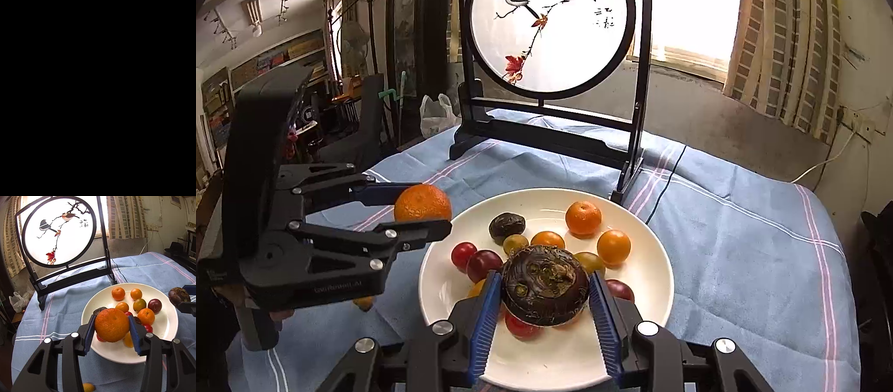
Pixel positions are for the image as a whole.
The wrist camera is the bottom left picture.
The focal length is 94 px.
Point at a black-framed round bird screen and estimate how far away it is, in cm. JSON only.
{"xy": [58, 233], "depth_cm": 24.6}
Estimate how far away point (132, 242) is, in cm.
98.7
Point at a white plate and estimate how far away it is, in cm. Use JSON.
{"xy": [166, 331], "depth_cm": 19.1}
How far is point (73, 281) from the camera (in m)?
0.38
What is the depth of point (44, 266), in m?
0.29
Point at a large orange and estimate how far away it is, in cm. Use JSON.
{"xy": [112, 325], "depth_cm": 9.6}
